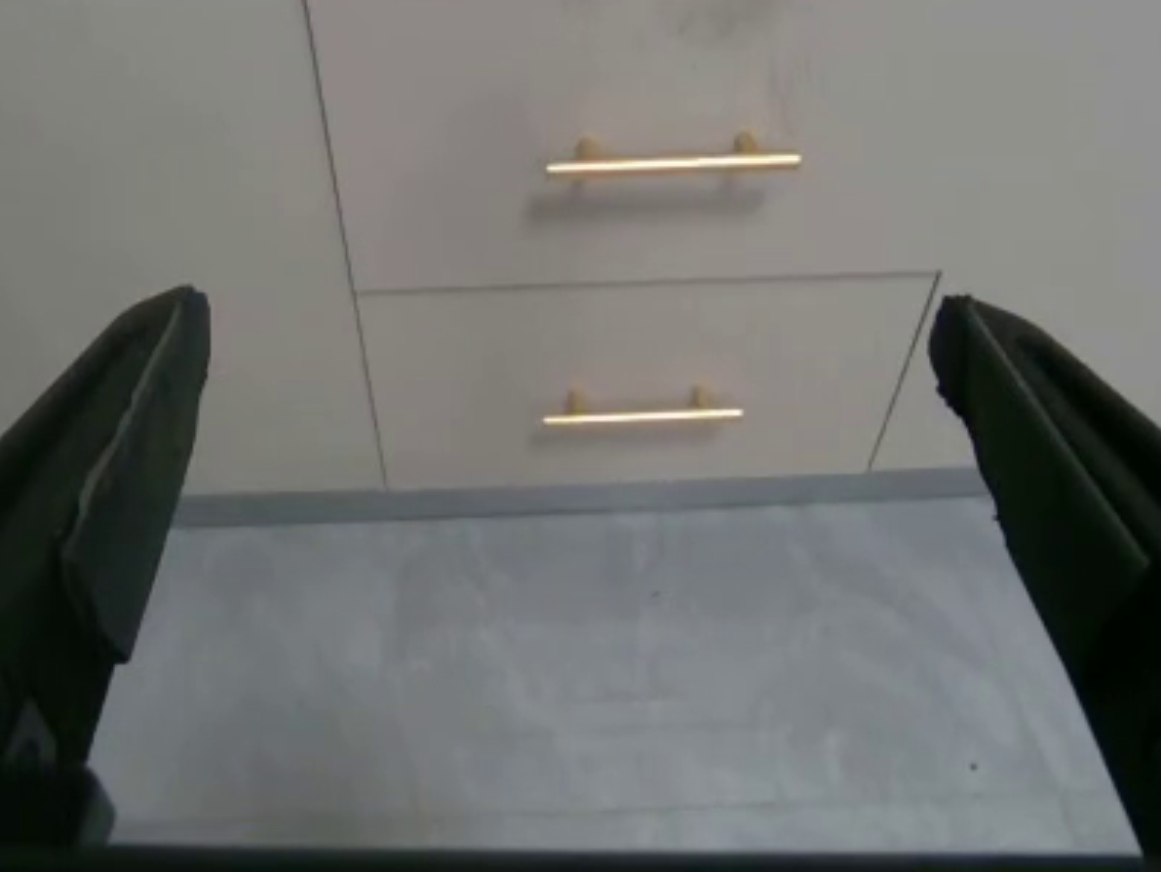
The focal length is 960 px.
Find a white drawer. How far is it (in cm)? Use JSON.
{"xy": [489, 57], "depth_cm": 55.7}
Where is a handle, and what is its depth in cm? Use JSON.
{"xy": [750, 159], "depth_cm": 60.7}
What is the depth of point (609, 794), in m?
0.697
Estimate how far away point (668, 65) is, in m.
0.568
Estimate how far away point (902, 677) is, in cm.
75.0
